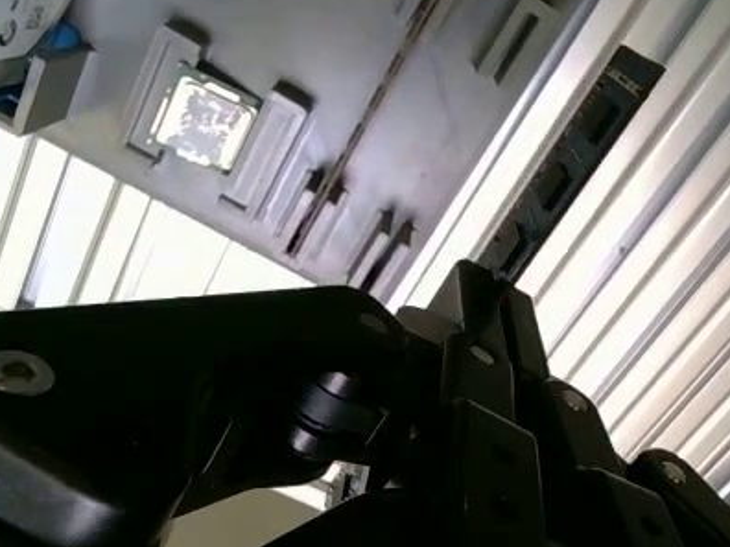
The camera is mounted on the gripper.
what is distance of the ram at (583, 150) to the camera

About 135 millimetres.

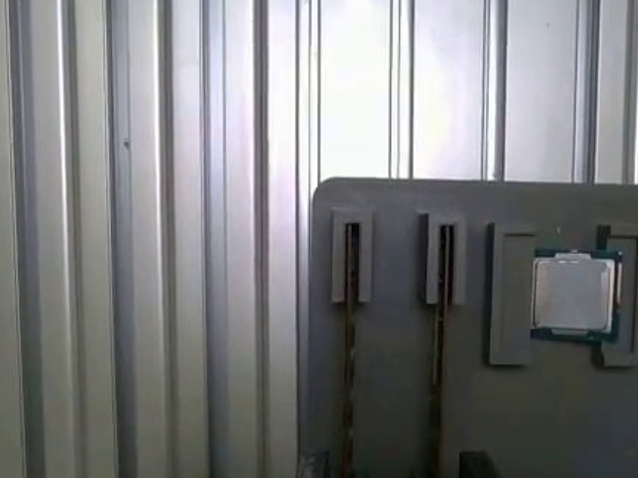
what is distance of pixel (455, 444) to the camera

About 239 millimetres.

